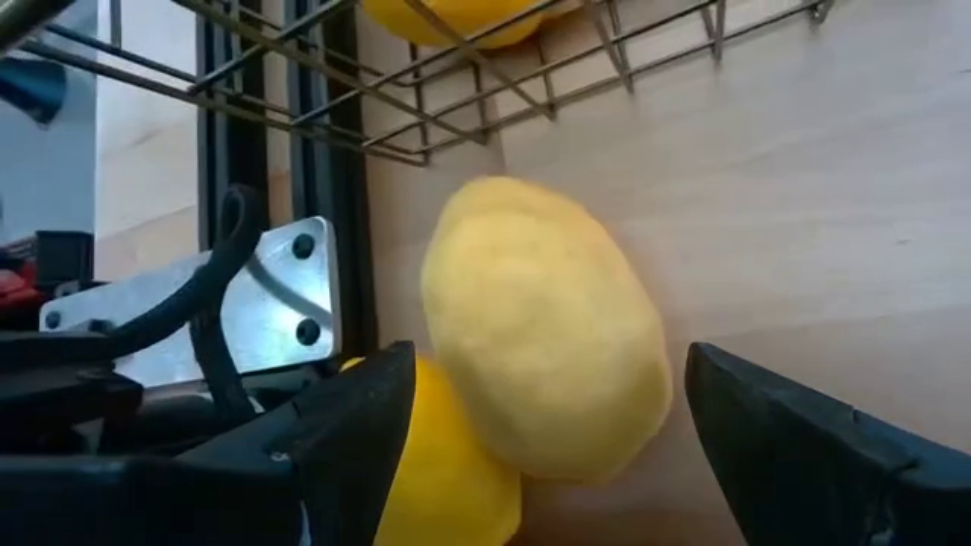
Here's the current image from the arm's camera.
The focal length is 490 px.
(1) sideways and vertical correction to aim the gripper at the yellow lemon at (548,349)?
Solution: 4 mm right, then 0 mm up
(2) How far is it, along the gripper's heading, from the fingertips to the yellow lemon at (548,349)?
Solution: roughly 6 mm
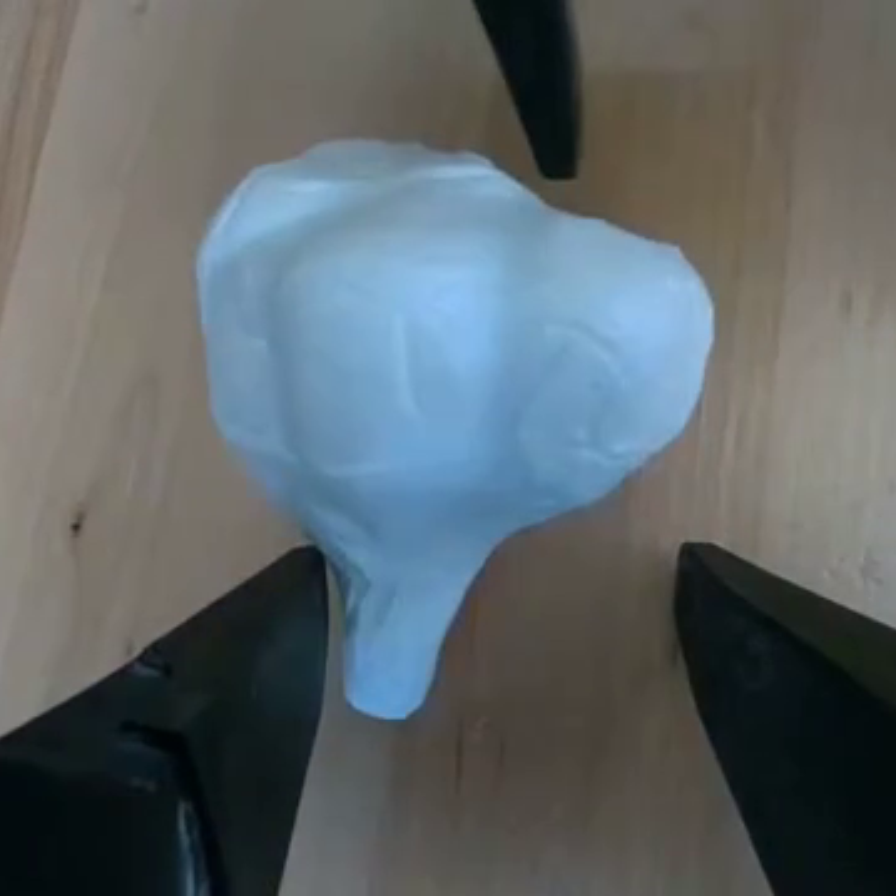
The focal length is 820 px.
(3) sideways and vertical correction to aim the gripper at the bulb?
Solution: 9 mm left, then 34 mm up
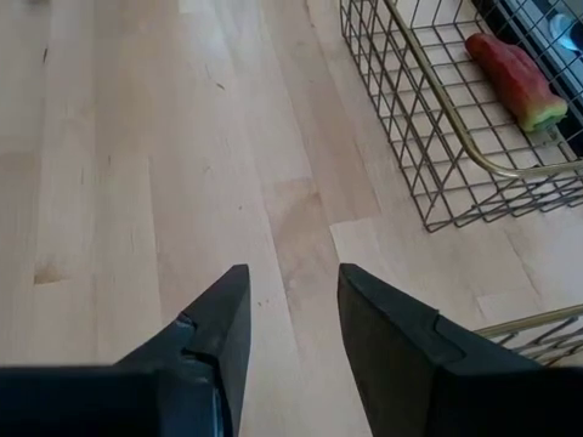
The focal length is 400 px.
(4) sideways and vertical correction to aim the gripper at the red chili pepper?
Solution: 228 mm right, then 48 mm up
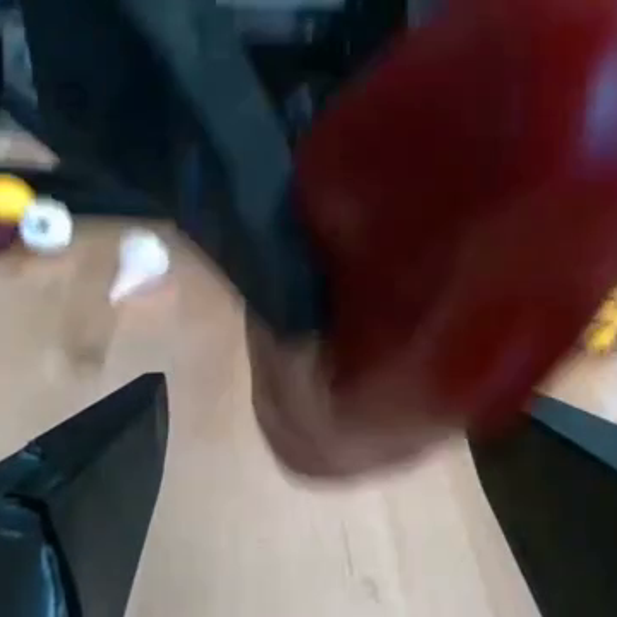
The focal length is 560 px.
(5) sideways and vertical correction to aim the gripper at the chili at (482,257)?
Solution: 15 mm right, then 39 mm up
